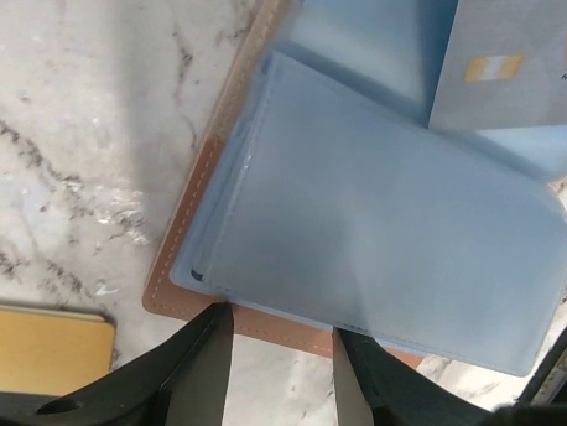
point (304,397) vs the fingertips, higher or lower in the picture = lower
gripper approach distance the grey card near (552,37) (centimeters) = 1.3
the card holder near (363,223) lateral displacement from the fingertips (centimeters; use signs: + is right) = 2.1
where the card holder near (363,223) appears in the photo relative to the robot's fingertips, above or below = above
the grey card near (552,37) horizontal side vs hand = right
